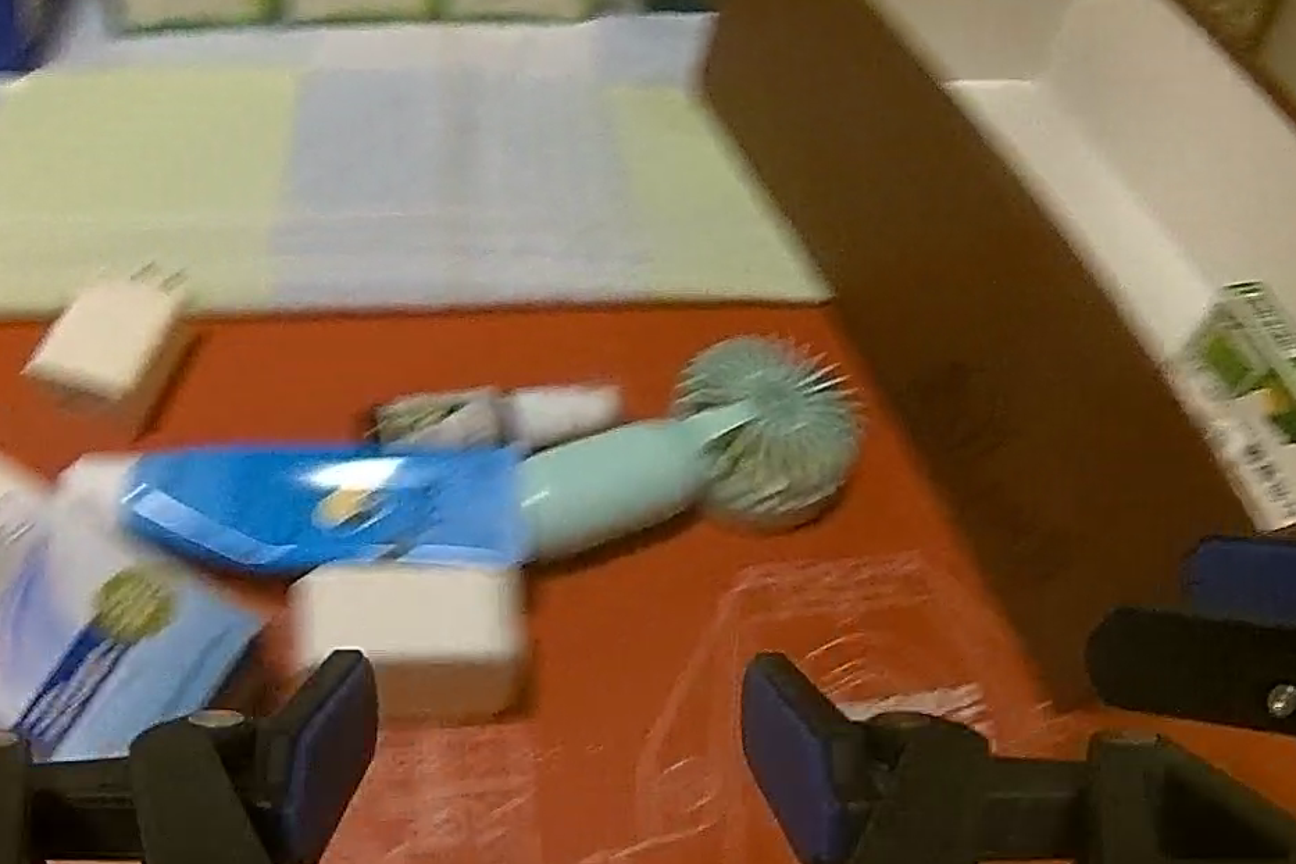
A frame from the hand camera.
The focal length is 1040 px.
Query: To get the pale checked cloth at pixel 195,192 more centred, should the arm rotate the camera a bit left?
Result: yes
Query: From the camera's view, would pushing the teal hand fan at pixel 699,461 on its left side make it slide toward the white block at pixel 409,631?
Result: no
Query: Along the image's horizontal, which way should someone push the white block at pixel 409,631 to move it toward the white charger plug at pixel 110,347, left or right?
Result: left
